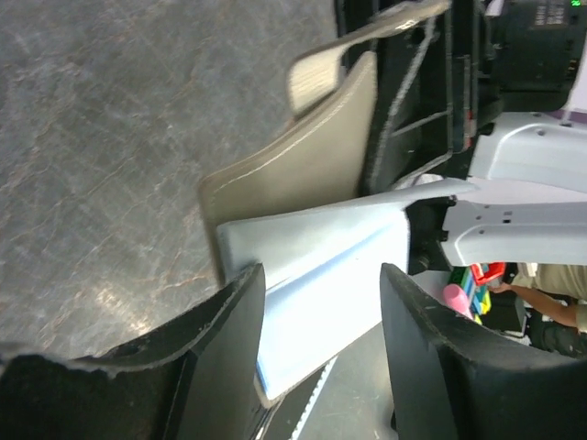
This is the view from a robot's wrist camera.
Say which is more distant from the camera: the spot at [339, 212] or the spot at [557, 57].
spot at [557, 57]
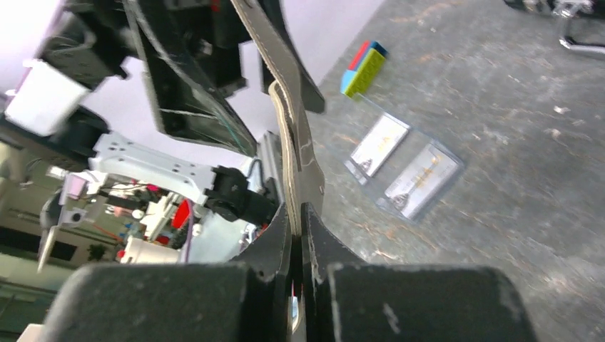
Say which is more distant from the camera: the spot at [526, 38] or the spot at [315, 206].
spot at [526, 38]
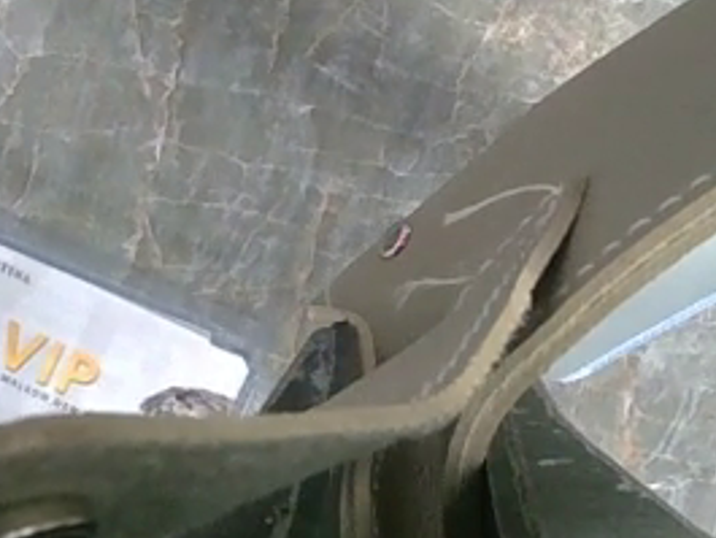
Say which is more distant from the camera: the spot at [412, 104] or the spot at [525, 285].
spot at [412, 104]
